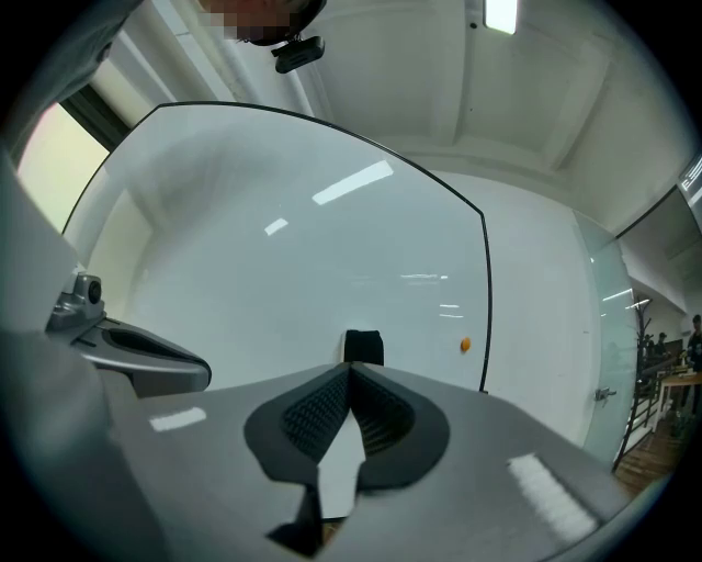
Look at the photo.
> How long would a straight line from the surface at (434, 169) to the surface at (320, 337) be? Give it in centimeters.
173.3 centimeters.
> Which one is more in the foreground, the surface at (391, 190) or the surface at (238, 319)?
The surface at (238, 319).
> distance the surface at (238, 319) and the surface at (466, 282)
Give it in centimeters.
50.1 centimeters.
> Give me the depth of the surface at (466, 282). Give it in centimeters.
38.8 centimeters.
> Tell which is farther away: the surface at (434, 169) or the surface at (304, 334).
The surface at (434, 169).
